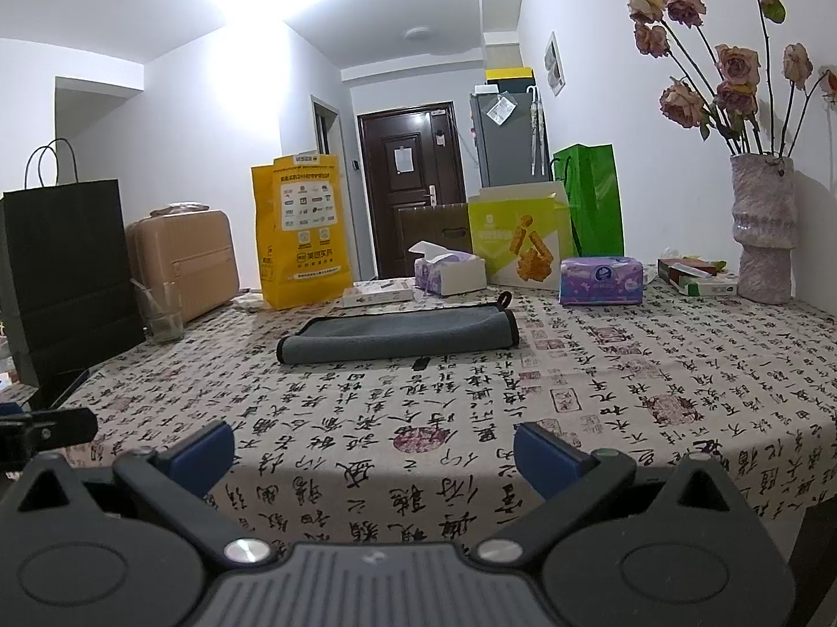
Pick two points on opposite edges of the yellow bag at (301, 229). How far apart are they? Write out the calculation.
Actual size ~ 18.5 cm
Endpoints: (256, 235), (343, 225)
Apparent size = sqrt((343 - 256)**2 + (235 - 225)**2) = 88 px
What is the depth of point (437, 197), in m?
4.888
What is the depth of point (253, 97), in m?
2.876
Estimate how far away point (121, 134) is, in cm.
316.8
